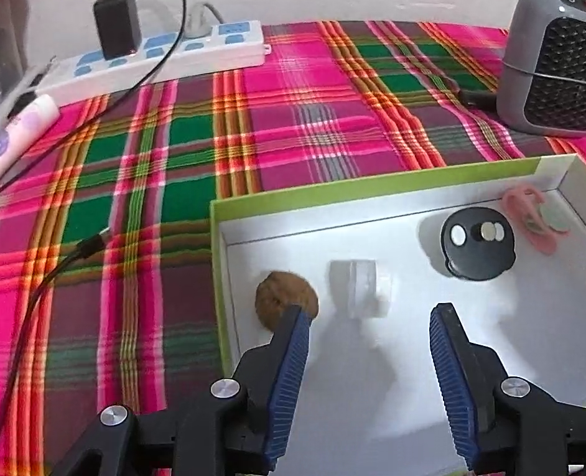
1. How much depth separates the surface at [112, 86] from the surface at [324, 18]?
That's about 150 mm.
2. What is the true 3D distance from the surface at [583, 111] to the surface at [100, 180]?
It comes to 390 mm.
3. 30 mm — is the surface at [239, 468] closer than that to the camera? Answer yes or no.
no
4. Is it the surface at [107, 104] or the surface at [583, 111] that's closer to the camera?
Should be the surface at [583, 111].
